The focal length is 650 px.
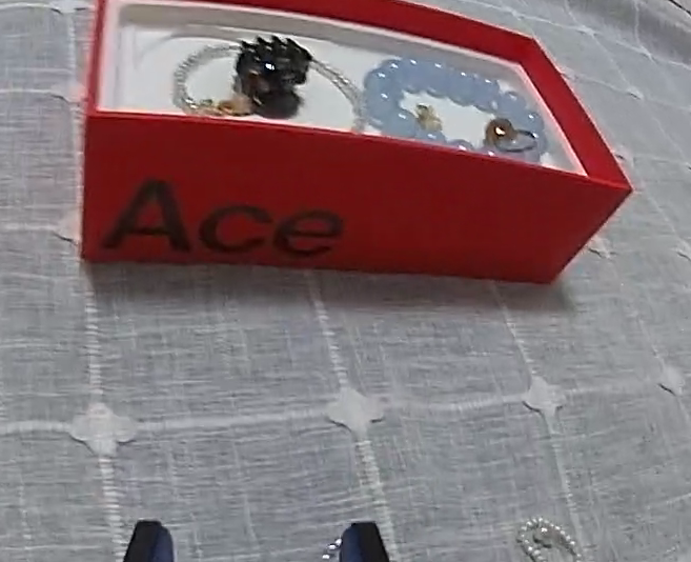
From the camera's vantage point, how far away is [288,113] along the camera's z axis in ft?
0.670

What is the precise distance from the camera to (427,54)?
0.246 metres

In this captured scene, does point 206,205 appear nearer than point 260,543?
No

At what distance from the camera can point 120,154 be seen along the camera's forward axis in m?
0.157

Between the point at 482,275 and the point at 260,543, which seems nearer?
the point at 260,543

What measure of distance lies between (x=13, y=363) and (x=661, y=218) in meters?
0.313

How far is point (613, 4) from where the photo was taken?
472 mm

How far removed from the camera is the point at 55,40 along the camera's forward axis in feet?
0.816

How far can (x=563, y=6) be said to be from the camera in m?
0.460

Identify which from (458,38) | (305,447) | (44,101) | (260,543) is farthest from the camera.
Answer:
(458,38)

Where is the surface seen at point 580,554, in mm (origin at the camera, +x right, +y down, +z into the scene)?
(77, 82, 183)

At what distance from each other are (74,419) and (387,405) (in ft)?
0.298

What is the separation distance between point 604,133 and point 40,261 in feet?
1.018

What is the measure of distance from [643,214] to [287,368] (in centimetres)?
22.6

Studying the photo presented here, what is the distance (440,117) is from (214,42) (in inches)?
3.28

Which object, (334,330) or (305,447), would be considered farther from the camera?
(334,330)

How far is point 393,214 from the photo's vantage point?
0.657ft

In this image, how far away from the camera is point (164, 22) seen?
0.209 meters

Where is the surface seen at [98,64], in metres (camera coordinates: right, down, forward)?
(-0.065, -0.061, 0.162)

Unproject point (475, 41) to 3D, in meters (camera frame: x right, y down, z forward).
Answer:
(0.057, -0.102, 0.258)

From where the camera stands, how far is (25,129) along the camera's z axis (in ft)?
0.696

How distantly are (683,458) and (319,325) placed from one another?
152 millimetres

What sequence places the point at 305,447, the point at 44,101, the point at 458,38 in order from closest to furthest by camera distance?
1. the point at 305,447
2. the point at 44,101
3. the point at 458,38
